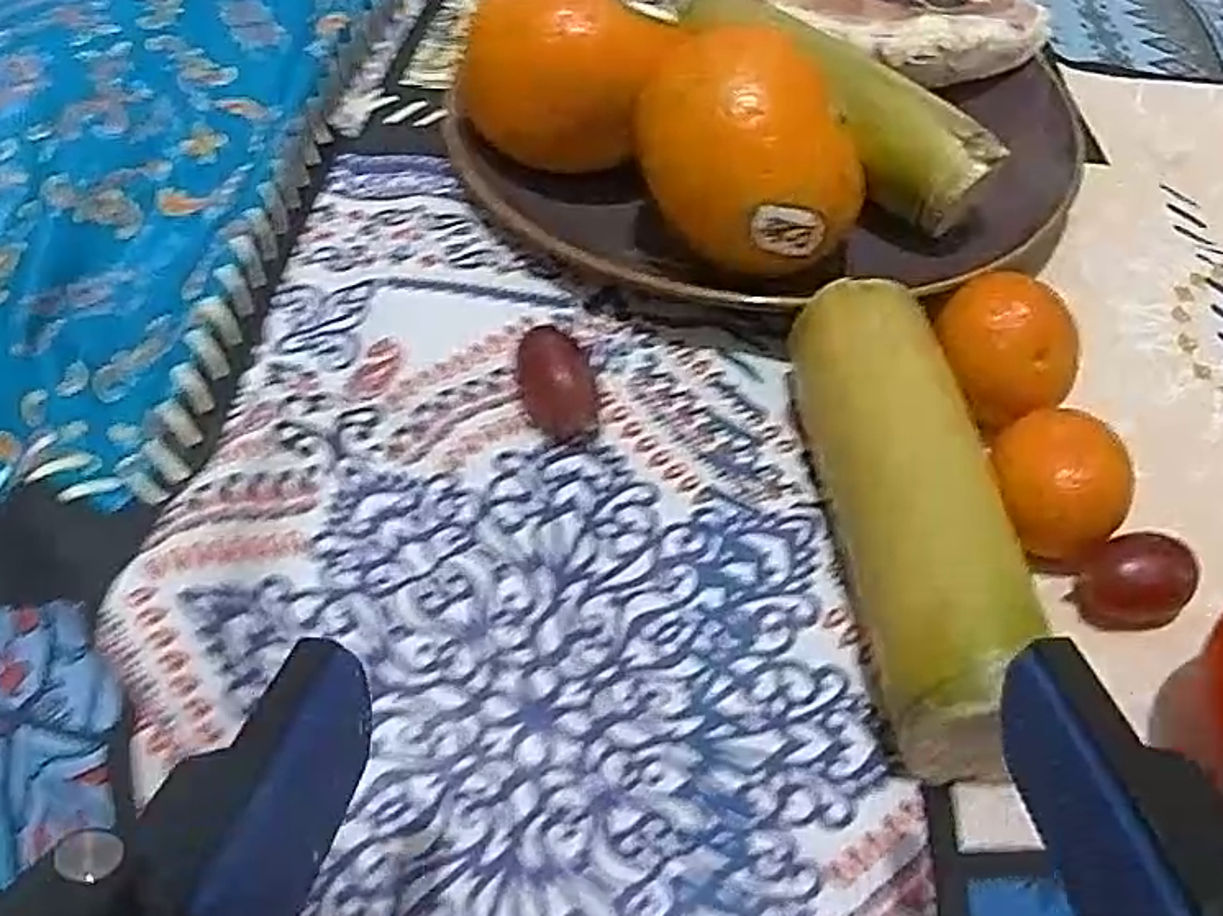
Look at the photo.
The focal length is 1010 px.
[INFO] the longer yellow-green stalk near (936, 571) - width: 3.3 cm.
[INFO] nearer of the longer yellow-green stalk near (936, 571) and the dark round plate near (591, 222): The longer yellow-green stalk.
